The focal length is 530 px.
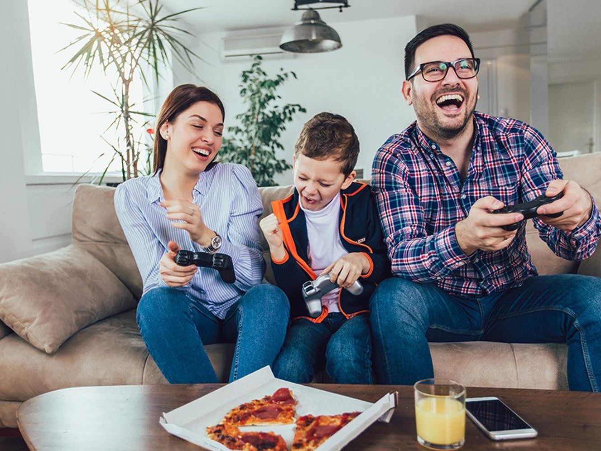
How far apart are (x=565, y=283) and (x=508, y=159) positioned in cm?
38

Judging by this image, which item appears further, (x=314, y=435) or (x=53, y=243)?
(x=53, y=243)

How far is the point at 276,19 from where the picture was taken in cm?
509

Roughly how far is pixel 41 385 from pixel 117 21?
75.2 inches

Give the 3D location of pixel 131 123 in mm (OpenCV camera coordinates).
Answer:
(-1248, -754, 3886)

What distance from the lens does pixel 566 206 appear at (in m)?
1.14

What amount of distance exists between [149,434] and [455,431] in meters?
0.46

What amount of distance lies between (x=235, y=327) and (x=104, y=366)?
388 millimetres

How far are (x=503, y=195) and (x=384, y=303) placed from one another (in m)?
0.51

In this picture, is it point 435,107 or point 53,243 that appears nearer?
point 435,107

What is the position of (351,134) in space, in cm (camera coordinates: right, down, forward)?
(15, -26, 152)

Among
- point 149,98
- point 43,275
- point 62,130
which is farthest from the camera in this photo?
point 149,98

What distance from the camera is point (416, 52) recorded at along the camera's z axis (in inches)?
59.5

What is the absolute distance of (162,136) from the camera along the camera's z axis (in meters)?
1.68

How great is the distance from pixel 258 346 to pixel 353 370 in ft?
0.78

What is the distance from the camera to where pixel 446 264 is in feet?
4.24

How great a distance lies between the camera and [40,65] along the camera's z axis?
294 centimetres

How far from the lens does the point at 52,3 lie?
309cm

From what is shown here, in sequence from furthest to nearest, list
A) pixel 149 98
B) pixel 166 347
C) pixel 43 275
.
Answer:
pixel 149 98 → pixel 43 275 → pixel 166 347

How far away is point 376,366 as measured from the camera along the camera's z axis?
4.36 feet

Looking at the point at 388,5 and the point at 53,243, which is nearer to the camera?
the point at 53,243

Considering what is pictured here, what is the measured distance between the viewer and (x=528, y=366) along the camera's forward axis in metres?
1.36

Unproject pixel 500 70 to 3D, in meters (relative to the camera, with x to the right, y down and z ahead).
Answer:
(2.24, -1.74, 5.87)
